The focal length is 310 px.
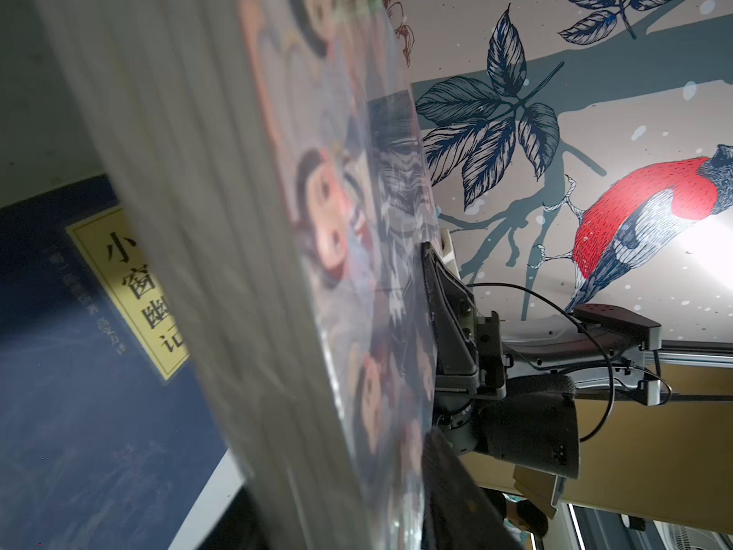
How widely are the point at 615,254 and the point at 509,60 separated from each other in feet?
1.399

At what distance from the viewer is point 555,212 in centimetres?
65.0

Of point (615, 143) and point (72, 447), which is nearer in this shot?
point (72, 447)

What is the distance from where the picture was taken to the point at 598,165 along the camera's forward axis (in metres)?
0.592

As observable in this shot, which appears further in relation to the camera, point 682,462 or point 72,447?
point 682,462

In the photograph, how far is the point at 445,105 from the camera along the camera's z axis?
61.2 cm

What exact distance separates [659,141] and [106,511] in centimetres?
82.1

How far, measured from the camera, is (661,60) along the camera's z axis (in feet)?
1.652

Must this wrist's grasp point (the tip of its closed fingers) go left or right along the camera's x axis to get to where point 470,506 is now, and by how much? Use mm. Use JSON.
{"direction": "right", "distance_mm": 26}

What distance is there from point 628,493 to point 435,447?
1.323 m

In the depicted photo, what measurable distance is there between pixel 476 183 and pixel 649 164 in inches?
11.53

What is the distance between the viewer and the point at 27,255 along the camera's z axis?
0.116 meters

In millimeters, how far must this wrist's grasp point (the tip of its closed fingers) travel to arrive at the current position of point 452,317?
123

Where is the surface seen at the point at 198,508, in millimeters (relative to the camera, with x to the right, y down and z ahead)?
(-117, 151, 213)

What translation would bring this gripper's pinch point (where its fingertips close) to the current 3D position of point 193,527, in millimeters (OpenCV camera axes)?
(-114, 112, 115)

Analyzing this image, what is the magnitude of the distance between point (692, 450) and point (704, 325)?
0.412 metres

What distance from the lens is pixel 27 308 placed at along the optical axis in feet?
0.382

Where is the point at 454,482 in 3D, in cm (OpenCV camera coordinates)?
(2.0, 4.5, 7.3)

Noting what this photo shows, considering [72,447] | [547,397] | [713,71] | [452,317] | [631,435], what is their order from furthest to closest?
[631,435] → [713,71] → [547,397] → [452,317] → [72,447]

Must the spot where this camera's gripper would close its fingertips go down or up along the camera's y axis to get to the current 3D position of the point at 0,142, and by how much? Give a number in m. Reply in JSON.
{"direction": "up", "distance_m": 0.098}

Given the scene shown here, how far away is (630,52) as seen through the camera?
50.8 cm

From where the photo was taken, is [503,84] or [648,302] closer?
[503,84]

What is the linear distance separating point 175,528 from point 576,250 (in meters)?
0.772

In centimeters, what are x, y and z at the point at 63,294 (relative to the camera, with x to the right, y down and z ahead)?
(-12.9, 0.8, 12.7)

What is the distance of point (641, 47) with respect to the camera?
0.503m

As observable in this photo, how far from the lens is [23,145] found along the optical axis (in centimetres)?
12.3

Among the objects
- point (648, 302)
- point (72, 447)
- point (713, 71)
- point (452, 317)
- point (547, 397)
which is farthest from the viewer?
point (648, 302)
